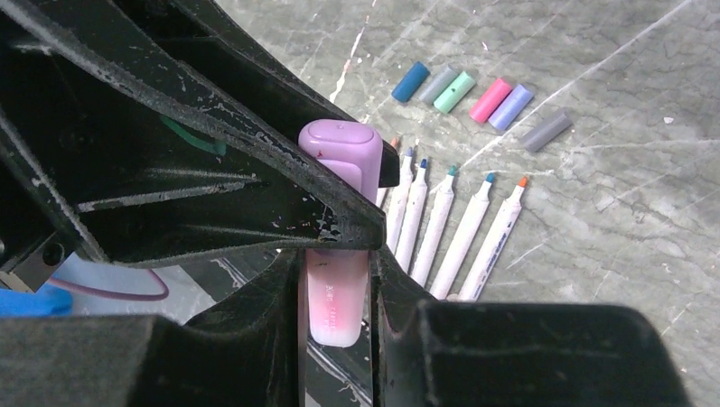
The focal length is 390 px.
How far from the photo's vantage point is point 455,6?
0.880 feet

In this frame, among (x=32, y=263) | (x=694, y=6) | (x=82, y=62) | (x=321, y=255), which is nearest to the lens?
(x=82, y=62)

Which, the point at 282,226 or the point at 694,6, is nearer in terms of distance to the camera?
the point at 282,226

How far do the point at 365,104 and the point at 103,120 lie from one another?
238 millimetres

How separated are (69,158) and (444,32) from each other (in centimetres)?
25.0

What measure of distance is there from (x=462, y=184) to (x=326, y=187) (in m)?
0.203

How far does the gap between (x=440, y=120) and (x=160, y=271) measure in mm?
409

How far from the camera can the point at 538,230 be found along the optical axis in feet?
0.874

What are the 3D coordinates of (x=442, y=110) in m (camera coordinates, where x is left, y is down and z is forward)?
(-0.058, -0.066, 0.277)

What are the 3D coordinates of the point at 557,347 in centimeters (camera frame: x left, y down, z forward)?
(-1.6, 1.2, 3.2)

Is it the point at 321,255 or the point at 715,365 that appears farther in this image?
the point at 715,365

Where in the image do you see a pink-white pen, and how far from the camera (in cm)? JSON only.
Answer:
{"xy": [336, 309], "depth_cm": 16.0}

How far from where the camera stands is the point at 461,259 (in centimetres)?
29.3

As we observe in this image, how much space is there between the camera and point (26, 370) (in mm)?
32

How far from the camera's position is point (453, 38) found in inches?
10.74

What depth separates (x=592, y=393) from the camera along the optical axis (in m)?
0.030

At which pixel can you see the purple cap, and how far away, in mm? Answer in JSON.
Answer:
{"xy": [341, 150], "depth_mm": 110}

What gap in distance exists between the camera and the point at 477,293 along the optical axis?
0.955 feet

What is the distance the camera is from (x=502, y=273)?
284mm
